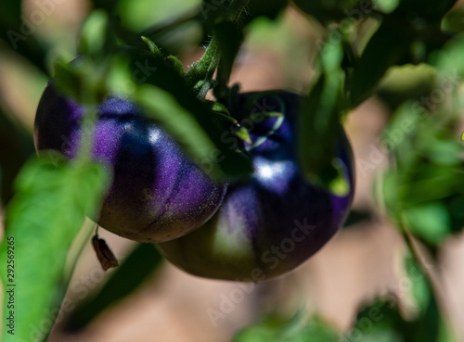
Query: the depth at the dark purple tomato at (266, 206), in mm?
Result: I'd say 345 mm.
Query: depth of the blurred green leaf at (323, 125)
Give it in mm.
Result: 321 mm or so.
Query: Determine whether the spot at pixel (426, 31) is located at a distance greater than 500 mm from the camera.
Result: No
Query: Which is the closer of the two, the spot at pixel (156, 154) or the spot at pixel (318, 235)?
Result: The spot at pixel (156, 154) is closest.
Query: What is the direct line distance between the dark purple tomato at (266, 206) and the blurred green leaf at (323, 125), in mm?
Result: My estimate is 39 mm.
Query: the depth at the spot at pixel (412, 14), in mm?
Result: 370 mm from the camera.
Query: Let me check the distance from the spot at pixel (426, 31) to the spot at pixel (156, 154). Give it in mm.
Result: It comes to 121 mm.
